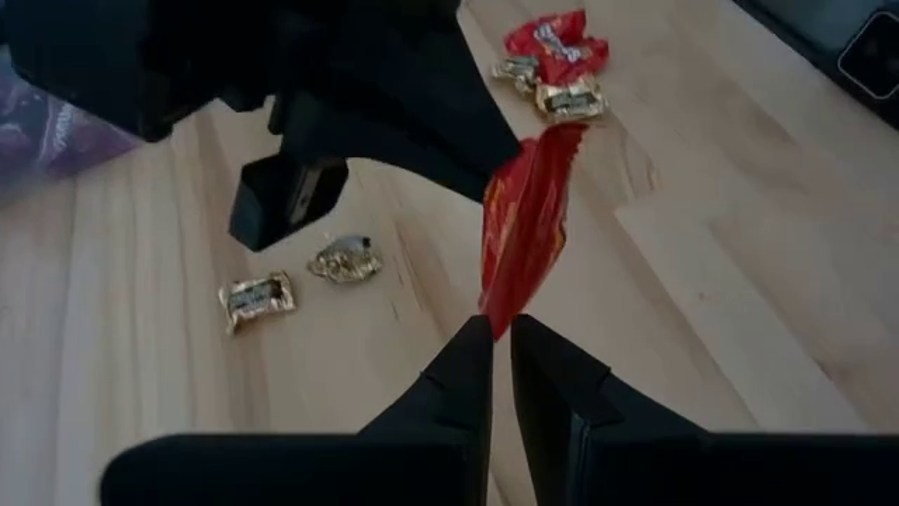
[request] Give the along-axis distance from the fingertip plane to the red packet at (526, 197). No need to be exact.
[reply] About 2 cm.
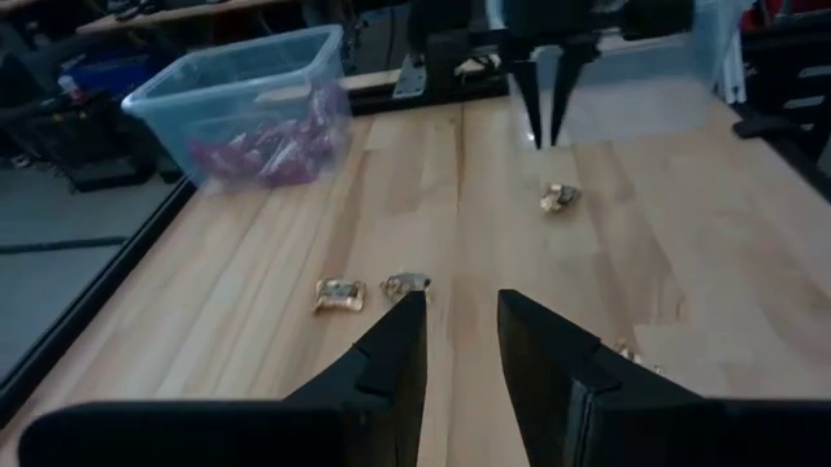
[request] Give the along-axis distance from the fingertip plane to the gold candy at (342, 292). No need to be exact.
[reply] About 25 cm.
